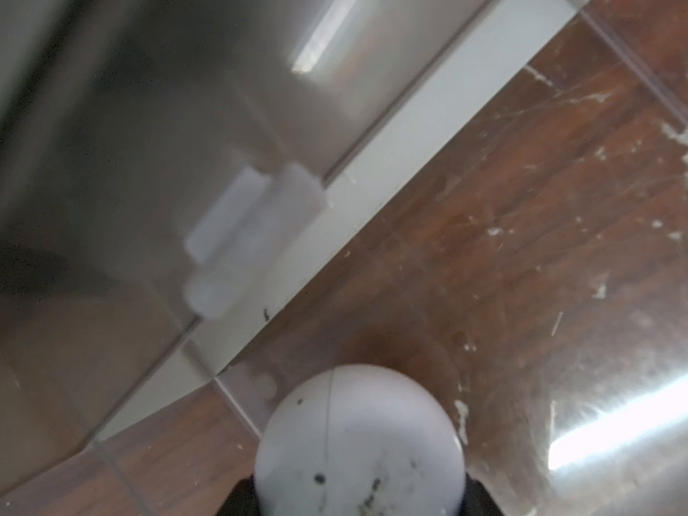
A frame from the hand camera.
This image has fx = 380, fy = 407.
1. What about the white case near (359, 469), within 5cm of the jaw tips? True or false?
True
